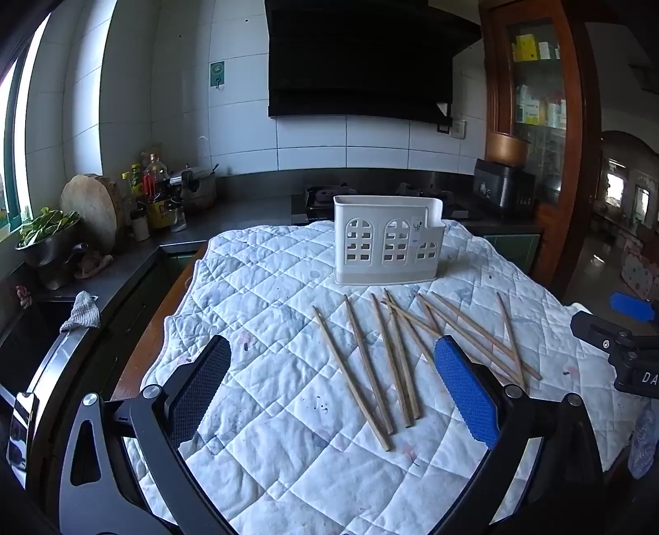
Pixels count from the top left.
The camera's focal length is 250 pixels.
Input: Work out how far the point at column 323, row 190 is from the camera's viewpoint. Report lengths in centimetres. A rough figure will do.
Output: 100 centimetres
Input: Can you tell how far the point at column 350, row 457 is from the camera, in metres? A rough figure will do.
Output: 0.18 metres
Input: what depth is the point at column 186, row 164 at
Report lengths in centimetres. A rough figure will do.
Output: 92 centimetres
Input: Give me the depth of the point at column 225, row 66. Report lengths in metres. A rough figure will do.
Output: 0.83 metres
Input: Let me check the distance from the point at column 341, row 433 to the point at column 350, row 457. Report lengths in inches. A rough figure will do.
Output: 1 inch
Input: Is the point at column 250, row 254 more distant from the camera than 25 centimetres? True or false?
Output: true
